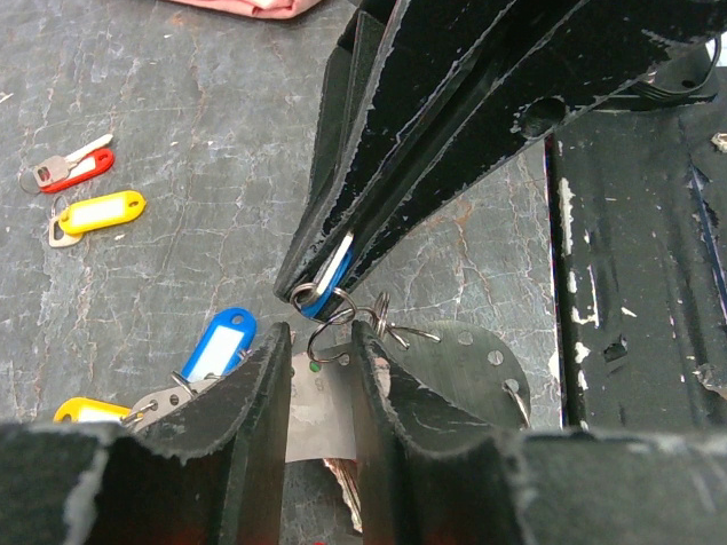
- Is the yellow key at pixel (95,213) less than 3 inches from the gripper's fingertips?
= No.
